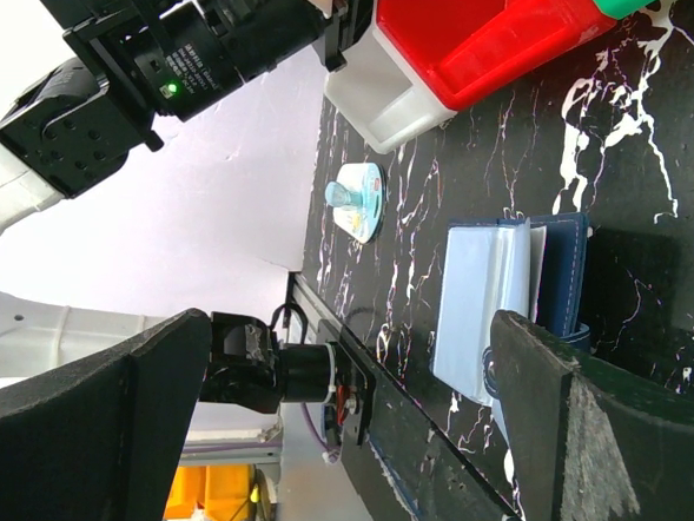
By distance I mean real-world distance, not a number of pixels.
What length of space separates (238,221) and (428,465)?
53.8cm

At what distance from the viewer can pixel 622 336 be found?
19.8cm

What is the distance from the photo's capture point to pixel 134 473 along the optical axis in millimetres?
105

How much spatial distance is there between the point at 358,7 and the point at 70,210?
0.60 metres

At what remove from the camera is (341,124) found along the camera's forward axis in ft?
2.11

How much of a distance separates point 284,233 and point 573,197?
623mm

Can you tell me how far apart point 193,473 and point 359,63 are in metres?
0.84

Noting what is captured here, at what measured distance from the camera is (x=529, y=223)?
21.0 centimetres

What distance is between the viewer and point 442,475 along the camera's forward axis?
0.33 m

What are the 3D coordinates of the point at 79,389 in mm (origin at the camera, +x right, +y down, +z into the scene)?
(-45, 22, 88)

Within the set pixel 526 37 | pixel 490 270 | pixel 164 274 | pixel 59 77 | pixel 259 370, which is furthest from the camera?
pixel 164 274

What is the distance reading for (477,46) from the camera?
24.2 centimetres

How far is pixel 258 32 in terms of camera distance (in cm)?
30.0

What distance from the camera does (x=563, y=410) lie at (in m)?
0.09

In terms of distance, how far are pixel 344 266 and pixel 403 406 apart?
0.690 feet

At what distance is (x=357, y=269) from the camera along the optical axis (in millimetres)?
533

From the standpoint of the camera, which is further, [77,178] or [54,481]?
[77,178]

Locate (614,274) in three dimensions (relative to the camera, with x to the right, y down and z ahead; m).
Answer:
(0.111, 0.006, 0.205)

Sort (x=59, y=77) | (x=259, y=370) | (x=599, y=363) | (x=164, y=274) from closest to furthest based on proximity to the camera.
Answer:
(x=599, y=363)
(x=59, y=77)
(x=259, y=370)
(x=164, y=274)

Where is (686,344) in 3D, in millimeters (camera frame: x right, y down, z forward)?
(119, 30, 171)

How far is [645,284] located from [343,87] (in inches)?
10.11

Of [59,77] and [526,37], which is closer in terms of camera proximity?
[526,37]

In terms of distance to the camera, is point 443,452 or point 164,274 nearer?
point 443,452
